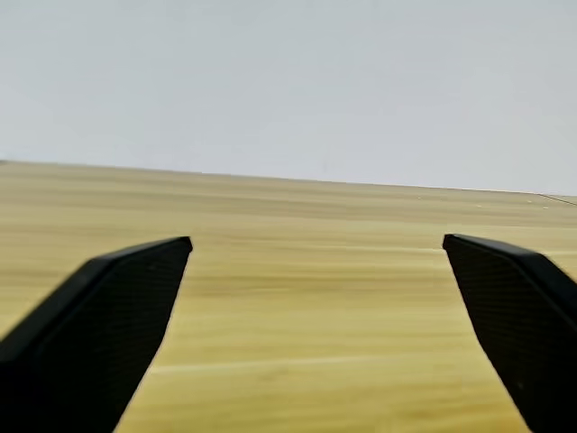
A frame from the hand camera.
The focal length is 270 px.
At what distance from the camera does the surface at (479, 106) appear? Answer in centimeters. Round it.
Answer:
Around 61 cm.
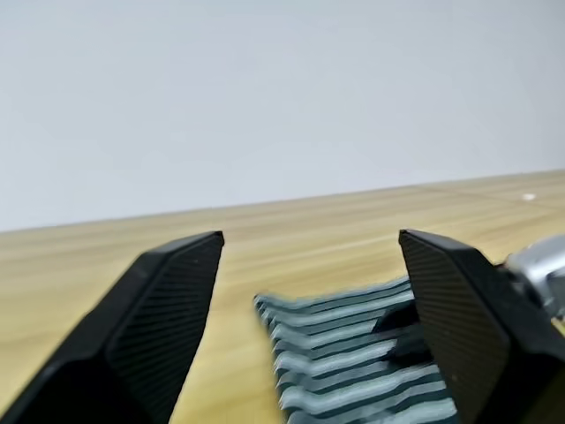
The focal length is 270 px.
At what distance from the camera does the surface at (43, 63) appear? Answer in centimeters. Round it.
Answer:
Around 51 cm.
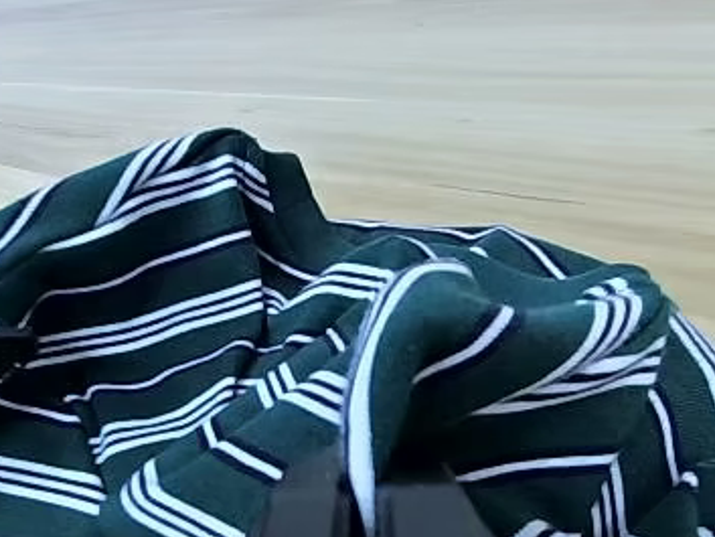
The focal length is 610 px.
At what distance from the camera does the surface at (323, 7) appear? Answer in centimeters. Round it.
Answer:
Around 39 cm.
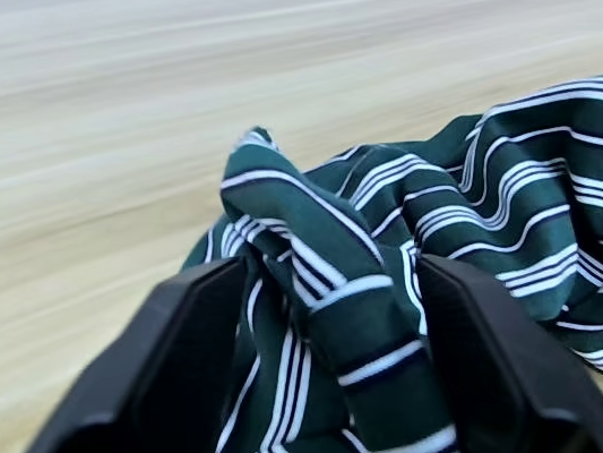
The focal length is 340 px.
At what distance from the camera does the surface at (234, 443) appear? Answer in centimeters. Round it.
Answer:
Around 10 cm.
